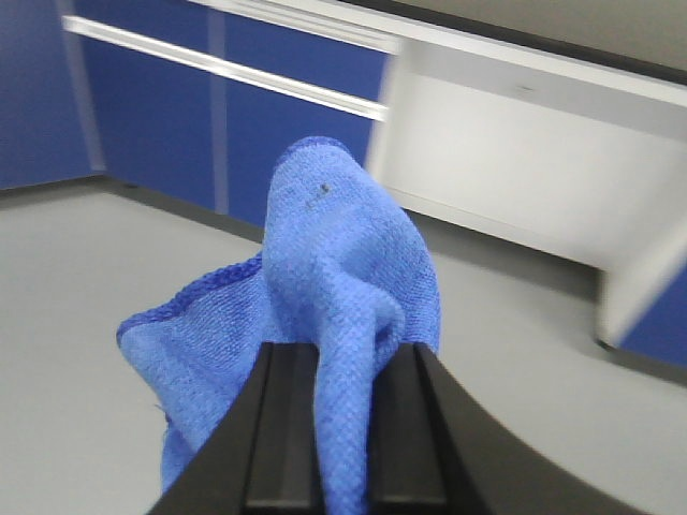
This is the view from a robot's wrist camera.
(1) What depth does the camera see the blue cloth at pixel (334, 247) at?
Solution: About 0.12 metres
(2) what depth is the surface at (312, 246) at
Solution: About 0.12 metres
(3) I need to know if the surface at (176, 57) is closer than 0.6 metres to the camera. Reply YES or NO.
Solution: NO
(4) What's the camera's distance to the surface at (470, 319)?
Solution: About 1.44 metres
(5) The blue cloth at pixel (334, 247) to the surface at (470, 319), how far?
Solution: About 1.38 metres
